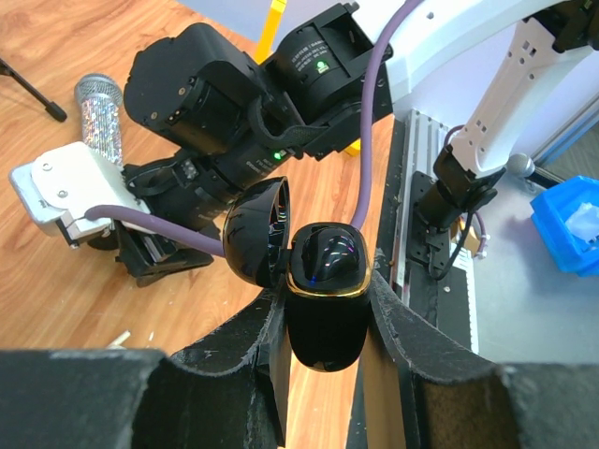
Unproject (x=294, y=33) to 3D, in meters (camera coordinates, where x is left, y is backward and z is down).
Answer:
(0.003, -0.285, -0.134)

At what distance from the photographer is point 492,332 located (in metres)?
0.543

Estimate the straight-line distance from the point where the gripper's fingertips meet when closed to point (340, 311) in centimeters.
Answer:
4.7

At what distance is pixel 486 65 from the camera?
29.59 inches

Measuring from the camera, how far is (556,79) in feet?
1.270

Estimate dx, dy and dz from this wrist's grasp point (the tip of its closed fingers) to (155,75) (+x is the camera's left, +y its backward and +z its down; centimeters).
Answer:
(9.3, -9.2, -10.5)

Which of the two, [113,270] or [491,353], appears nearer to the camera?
[113,270]

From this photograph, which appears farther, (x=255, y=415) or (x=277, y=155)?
(x=277, y=155)

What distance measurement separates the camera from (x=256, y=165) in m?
0.297

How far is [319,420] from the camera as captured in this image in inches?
15.51

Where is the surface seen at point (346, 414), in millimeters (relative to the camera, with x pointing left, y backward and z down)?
(-49, -407, 194)

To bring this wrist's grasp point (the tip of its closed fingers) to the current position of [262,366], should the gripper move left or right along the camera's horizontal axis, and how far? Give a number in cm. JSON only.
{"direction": "left", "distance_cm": 1.8}

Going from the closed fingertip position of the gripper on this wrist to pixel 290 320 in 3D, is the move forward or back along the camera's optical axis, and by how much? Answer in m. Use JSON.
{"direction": "back", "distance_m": 0.040}

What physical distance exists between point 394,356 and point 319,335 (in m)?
0.037

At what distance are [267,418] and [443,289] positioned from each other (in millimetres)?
528

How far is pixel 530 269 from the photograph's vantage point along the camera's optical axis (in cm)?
66.1

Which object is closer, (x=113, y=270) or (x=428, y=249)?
(x=113, y=270)

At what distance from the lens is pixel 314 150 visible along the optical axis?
0.961 ft

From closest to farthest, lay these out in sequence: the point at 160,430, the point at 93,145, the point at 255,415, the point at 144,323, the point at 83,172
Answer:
the point at 160,430
the point at 255,415
the point at 83,172
the point at 144,323
the point at 93,145

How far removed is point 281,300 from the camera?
11.0 cm

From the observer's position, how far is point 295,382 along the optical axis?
0.410 metres

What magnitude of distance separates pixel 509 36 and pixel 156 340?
2.475 ft

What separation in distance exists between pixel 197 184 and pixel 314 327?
0.724 ft

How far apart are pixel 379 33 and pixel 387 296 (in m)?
0.218

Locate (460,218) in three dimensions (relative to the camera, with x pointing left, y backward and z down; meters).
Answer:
(-0.273, -0.663, -0.010)

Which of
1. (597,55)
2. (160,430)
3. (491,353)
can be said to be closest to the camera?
(160,430)

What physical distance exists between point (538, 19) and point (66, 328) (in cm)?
50.7
